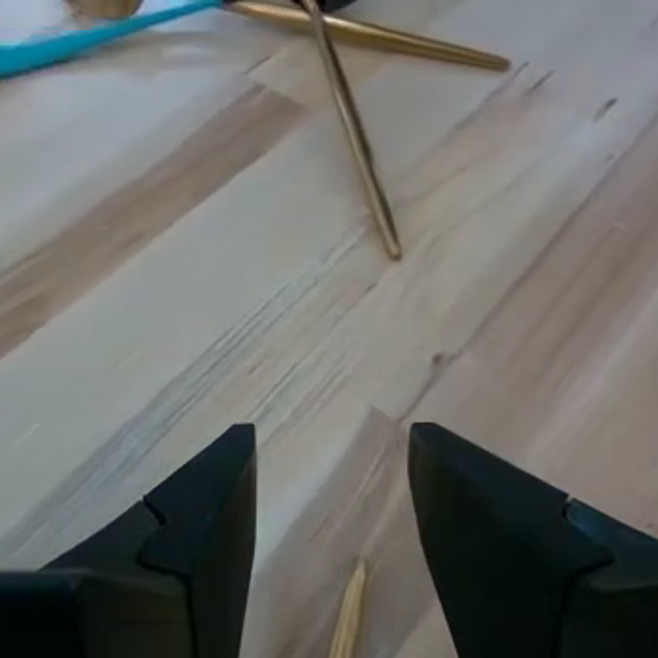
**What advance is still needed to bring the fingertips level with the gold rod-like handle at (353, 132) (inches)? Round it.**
6 in.

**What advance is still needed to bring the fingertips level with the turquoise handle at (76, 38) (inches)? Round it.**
7 in.

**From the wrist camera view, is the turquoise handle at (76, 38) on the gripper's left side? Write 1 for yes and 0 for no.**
1

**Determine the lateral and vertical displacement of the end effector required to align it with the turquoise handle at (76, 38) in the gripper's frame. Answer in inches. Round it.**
Left: 4 in, then up: 4 in.

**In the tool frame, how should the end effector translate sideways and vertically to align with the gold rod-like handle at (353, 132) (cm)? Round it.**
Right: 2 cm, then up: 5 cm.

